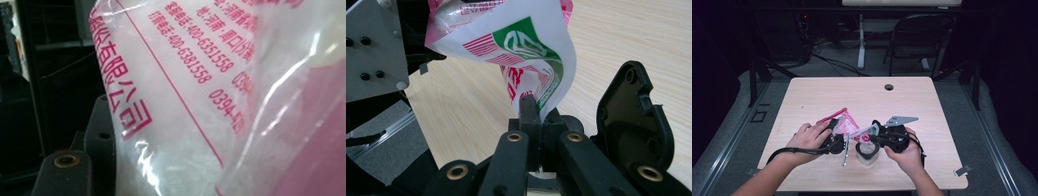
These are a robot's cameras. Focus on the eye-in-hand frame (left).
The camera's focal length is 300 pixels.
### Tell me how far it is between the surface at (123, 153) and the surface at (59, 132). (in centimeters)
The 3D distance between the surface at (123, 153) and the surface at (59, 132) comes to 169.9cm.

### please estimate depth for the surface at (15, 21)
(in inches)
The depth of the surface at (15, 21) is 47.8in.

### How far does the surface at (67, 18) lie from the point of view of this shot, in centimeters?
The surface at (67, 18) lies at roughly 188.3cm from the camera.

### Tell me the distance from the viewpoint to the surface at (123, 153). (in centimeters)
From the lens, the surface at (123, 153) is about 8.4cm away.

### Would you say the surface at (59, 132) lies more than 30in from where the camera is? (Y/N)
Y.

